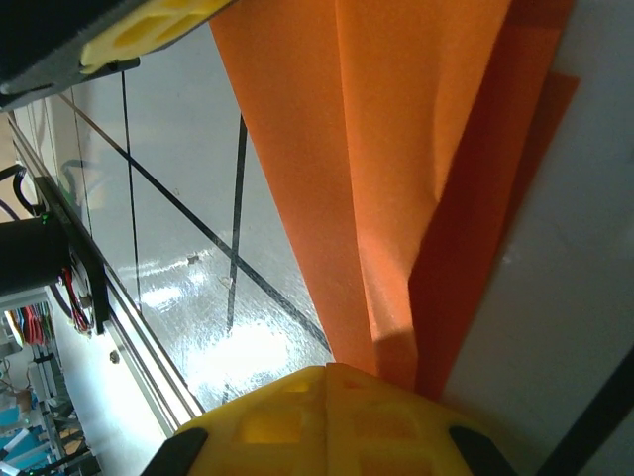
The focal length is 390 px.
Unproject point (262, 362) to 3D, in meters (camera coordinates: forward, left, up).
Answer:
(0.135, 0.019, -0.041)

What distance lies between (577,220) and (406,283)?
0.031 m

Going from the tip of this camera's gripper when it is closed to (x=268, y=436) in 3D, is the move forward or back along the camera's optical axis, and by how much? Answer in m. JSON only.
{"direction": "back", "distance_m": 0.020}

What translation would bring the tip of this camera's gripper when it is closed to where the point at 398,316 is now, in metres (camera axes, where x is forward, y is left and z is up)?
(-0.013, -0.015, 0.019)

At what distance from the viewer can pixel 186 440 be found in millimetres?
61

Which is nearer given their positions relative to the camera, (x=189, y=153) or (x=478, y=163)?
(x=478, y=163)

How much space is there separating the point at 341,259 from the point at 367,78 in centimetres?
4.0

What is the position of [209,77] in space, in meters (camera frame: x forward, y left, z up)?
(0.119, 0.033, 0.050)

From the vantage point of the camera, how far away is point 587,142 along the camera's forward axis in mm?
51

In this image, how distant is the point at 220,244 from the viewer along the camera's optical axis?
13.8cm

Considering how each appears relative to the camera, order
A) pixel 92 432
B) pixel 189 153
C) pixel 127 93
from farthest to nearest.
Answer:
pixel 92 432, pixel 127 93, pixel 189 153

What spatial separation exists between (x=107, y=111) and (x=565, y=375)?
8.76 inches

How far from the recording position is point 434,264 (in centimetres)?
7.2

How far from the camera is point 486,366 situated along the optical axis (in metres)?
0.070

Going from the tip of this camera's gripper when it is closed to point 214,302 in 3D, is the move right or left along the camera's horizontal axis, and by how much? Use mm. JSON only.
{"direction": "left", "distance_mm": 42}

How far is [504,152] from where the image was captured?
59mm

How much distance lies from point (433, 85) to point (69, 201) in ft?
1.171

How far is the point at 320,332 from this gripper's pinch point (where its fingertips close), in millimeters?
16

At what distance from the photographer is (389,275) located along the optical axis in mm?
79

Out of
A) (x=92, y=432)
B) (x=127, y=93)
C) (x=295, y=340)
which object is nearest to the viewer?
(x=295, y=340)

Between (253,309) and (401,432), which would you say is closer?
(401,432)

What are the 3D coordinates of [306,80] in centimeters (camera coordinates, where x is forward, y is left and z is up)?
(8.7, 0.2, 3.6)

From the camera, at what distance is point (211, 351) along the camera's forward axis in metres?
0.168

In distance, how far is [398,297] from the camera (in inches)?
3.11

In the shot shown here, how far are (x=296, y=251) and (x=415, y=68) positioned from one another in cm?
5.5

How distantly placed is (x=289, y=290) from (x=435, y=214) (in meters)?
0.055
